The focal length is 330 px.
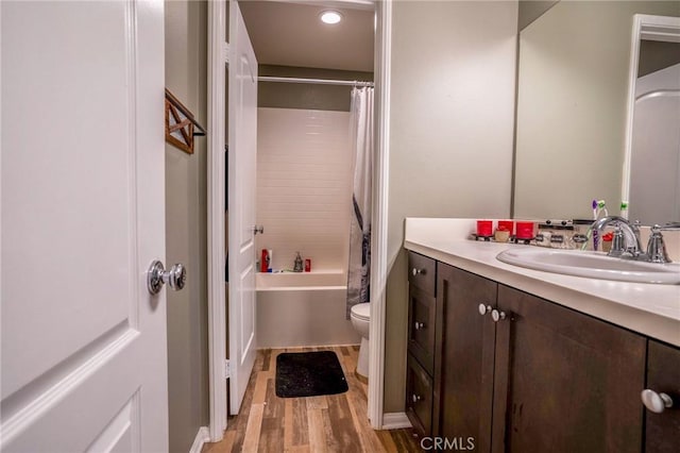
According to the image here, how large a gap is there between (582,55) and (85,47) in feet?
5.79

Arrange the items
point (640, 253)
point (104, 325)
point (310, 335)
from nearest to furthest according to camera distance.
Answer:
point (104, 325), point (640, 253), point (310, 335)

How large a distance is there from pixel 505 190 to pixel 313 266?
2.02m

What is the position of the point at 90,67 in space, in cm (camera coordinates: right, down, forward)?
(-33, -21, 44)

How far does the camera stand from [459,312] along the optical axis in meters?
1.11

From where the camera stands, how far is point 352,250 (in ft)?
8.14

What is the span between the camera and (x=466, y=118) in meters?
1.66

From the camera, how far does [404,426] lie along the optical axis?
1.64 metres

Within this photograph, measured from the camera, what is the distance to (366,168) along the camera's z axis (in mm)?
2475

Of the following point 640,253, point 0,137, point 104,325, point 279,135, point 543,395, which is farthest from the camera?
point 279,135

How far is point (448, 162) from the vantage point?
1.65 meters

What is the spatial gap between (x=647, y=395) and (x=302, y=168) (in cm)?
296

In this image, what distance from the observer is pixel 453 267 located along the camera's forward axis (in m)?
1.14

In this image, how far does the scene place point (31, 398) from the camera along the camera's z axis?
1.13ft

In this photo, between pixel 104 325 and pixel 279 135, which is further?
pixel 279 135

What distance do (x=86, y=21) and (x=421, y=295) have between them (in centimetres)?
136

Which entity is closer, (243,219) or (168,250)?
(168,250)

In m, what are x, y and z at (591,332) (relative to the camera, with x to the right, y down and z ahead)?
(0.47, 0.20, 0.61)

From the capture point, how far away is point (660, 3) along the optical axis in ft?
3.60

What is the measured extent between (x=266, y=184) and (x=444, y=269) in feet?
7.61

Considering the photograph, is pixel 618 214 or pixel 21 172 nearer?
pixel 21 172

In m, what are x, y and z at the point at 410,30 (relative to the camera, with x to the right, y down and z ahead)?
(0.34, -0.96, 1.59)

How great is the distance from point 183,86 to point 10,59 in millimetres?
1026
